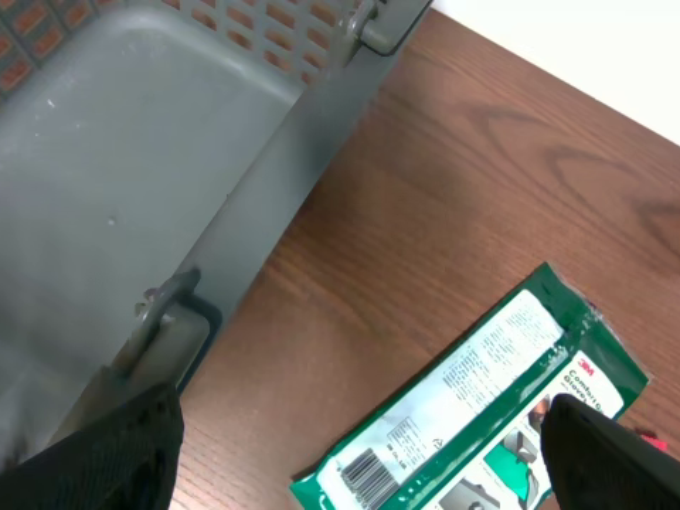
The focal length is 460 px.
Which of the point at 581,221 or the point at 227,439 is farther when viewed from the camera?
the point at 581,221

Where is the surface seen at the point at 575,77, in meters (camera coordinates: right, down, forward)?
(0.258, -0.194, 0.490)

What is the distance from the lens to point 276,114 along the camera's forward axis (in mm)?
412

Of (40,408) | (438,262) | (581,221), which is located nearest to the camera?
(40,408)

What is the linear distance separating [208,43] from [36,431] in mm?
336

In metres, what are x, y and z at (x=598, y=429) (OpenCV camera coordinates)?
(0.042, 0.028, 0.073)

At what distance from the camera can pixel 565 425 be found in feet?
0.27

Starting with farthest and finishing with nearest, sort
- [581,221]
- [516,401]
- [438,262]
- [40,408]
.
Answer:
[581,221] > [438,262] > [516,401] > [40,408]

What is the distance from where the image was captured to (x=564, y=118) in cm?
48.5

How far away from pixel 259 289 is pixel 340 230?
0.09 m

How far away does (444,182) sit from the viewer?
442 mm

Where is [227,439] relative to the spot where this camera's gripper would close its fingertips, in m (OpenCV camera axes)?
(-0.088, 0.107, 0.256)

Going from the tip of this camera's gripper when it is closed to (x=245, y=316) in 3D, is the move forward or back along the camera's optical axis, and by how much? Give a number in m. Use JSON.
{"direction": "forward", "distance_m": 0.284}

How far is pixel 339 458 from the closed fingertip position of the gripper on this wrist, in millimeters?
282

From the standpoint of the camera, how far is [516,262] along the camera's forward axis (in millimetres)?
428

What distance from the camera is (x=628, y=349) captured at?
41.8 cm

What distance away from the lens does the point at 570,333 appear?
0.40 m

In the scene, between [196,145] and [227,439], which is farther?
[196,145]

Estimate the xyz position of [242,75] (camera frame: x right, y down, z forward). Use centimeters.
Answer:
(-8.7, -16.1, 41.6)

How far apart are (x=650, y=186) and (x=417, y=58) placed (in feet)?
0.93

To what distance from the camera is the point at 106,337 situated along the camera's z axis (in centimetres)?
34.7

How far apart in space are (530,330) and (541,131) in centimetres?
21.7

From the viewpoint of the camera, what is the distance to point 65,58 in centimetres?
38.4

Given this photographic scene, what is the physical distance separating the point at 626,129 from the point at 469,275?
265 millimetres

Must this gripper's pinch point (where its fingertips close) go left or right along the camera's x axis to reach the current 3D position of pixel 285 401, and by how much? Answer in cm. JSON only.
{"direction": "left", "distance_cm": 4.5}

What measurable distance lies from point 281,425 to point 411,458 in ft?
0.34

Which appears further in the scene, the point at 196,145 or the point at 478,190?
the point at 478,190
